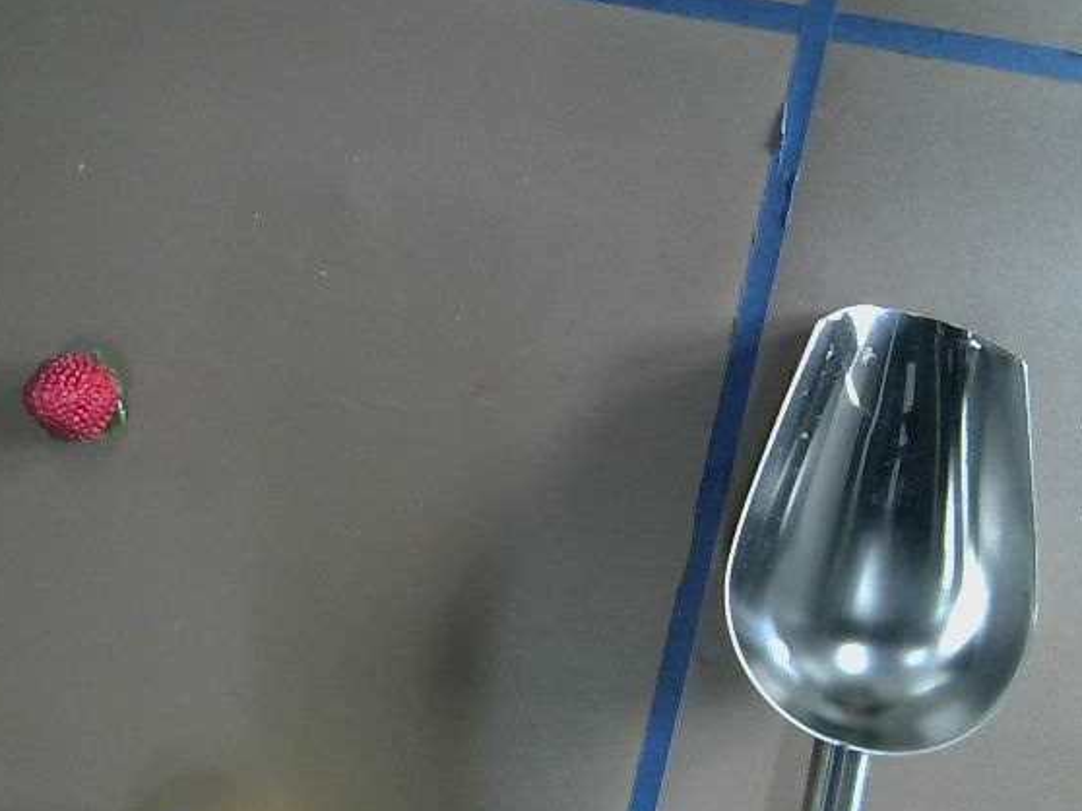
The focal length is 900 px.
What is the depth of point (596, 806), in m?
0.34
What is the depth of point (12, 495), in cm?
35.3
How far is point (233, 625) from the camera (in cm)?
34.8
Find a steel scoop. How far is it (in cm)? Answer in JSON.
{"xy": [879, 557], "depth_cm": 30.2}
